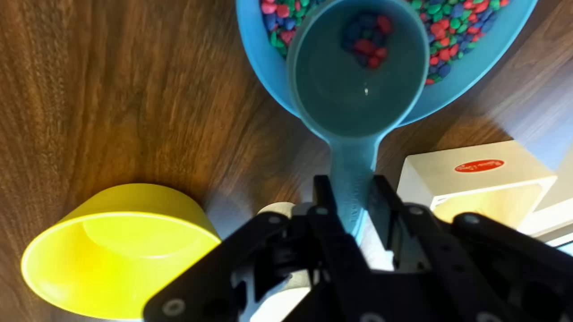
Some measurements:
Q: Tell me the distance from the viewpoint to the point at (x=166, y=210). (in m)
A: Somewhere near 0.273m.
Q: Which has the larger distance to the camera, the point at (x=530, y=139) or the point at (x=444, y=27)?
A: The point at (x=530, y=139) lies farther out.
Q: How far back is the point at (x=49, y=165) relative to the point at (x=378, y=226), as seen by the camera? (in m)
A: 0.140m more distance.
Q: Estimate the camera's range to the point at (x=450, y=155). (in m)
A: It's roughly 0.355m from the lens.
